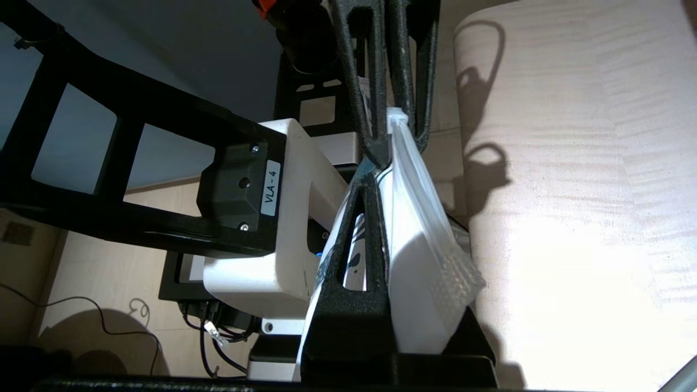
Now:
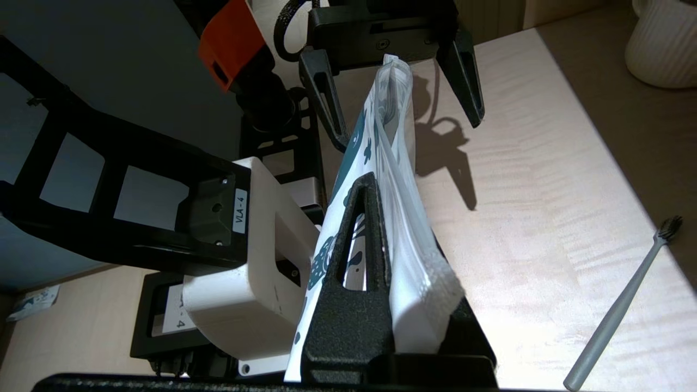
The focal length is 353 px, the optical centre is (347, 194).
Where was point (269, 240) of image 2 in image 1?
[301, 219]
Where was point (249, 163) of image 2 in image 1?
[285, 127]
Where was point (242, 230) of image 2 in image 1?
[271, 211]
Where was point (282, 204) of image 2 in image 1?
[318, 172]
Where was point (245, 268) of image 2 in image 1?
[272, 257]
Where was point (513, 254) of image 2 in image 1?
[583, 264]
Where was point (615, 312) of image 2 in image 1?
out of view
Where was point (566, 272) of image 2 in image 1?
[647, 297]
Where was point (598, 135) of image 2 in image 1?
out of view
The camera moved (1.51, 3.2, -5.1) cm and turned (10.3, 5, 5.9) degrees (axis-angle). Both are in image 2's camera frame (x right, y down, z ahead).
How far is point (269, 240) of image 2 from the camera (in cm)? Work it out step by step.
Same point in image 1: (301, 219)
Lens distortion: small
With the camera's turn undone = (301, 219) rotated by (-10.3, -5, -5.9) degrees = (274, 292)
Parallax in y = 292 - 240 = 52 px
Pixels from centre = 292 - 194 = 98 px
Depth = (focal length * move down - pixels from centre * move ahead) / parallax = (353 * 3.2 - 98 * (-5.1)) / 52 = (1129.6 - (-499.8)) / 52 = 1629.4 / 52 = 31.3 cm
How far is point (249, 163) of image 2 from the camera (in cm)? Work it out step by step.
Same point in image 1: (285, 127)
Lens distortion: small
With the camera's turn undone = (285, 127) rotated by (-10.3, -5, -5.9) degrees = (251, 199)
Parallax in y = 199 - 163 = 36 px
Pixels from centre = 199 - 194 = 5 px
Depth = (focal length * move down - pixels from centre * move ahead) / parallax = (353 * 3.2 - 5 * (-5.1)) / 36 = (1129.6 - (-25.5)) / 36 = 1155.1 / 36 = 32.1 cm
